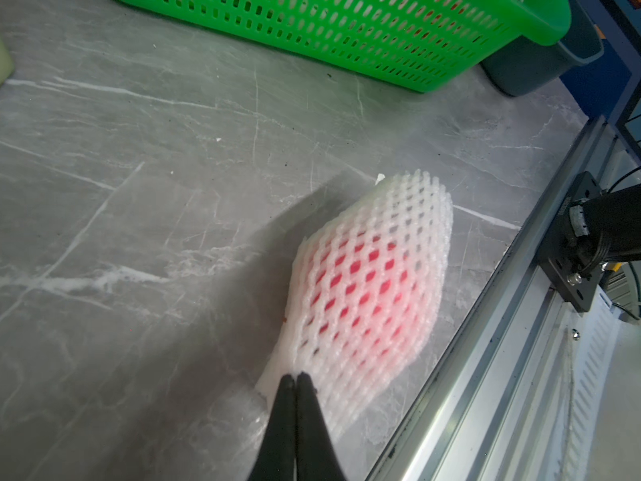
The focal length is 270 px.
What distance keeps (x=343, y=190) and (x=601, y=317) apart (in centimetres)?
32.1

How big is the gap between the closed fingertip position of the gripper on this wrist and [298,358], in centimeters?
1.0

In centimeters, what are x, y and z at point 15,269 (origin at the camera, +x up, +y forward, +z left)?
(-1.2, 10.5, 13.2)

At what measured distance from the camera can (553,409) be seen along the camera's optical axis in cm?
24.0

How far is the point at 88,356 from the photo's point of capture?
11.0 cm

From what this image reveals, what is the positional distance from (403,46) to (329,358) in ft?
0.754

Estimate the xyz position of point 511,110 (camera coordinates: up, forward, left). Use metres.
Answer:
(0.155, 0.362, -0.241)

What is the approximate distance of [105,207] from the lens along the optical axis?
0.416ft

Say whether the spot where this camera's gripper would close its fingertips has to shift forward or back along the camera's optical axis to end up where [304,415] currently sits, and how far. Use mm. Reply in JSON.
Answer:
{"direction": "back", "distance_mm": 22}

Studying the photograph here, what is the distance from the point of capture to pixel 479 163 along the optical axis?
0.966 ft

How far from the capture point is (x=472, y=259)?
247mm

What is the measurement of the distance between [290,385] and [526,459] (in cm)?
22.9

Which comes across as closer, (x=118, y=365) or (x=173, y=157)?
(x=118, y=365)

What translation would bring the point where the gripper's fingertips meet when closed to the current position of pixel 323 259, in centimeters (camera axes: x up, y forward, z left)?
(4.1, 2.2, -0.9)

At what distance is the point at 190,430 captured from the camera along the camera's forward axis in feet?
0.397

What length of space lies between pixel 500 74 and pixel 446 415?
14.16 inches

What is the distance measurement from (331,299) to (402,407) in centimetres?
11.4

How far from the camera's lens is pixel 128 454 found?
4.28 inches

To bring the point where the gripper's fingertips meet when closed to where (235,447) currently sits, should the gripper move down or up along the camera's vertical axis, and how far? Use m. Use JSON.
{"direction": "down", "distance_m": 0.044}

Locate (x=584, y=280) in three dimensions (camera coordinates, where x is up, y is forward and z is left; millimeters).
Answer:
(-39, 305, -272)

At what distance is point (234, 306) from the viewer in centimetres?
14.4

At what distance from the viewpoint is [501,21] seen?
0.212 m

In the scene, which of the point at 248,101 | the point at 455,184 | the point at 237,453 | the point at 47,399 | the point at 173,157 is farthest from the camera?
the point at 455,184

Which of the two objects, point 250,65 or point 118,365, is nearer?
point 118,365

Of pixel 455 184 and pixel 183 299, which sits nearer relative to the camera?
pixel 183 299

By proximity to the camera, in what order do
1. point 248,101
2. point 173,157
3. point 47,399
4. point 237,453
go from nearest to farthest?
point 47,399 < point 237,453 < point 173,157 < point 248,101

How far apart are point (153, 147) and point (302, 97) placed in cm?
11.6
